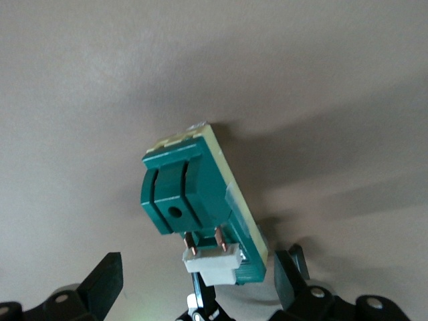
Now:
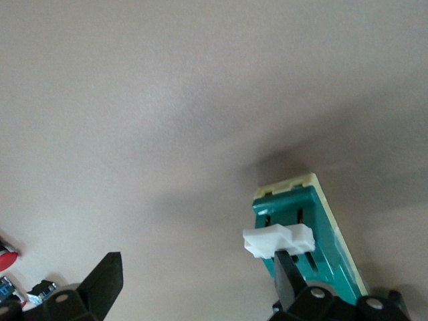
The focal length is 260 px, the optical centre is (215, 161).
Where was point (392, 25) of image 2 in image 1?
out of view
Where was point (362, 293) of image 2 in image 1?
[260, 249]
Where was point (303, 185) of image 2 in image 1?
[194, 136]
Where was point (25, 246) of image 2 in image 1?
out of view
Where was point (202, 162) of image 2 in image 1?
[95, 111]
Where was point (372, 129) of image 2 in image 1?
[263, 73]
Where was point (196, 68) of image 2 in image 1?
out of view
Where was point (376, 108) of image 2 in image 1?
[265, 48]
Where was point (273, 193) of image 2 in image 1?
[165, 145]
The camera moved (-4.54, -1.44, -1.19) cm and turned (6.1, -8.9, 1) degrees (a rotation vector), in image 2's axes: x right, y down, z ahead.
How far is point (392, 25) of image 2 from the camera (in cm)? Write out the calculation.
Same point in image 1: out of view, so can't triangulate
Estimated depth ≈ 12.7 cm
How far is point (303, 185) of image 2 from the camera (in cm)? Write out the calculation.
Same point in image 1: (194, 136)
Lens distortion: small
Corrected for the turn = (194, 136) rotated by (-6.1, 8.9, -1) degrees = (234, 164)
Disparity in x = 234 - 303 = -69 px
Pixels from centre = 234 - 215 = 19 px
Depth = (focal length × move right - pixels from centre × move ahead) / disparity = (260 × (-4.54) - 19 × (-1.19)) / (-69) = (-1180.4 - (-22.61)) / (-69) = -1157.79 / (-69) = 16.8 cm
